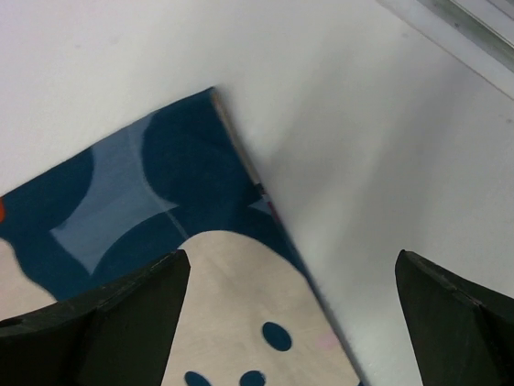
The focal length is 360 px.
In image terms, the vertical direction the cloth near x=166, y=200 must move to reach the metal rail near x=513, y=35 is up.
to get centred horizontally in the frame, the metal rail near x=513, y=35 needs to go left.
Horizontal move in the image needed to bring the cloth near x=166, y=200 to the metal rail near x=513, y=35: right.
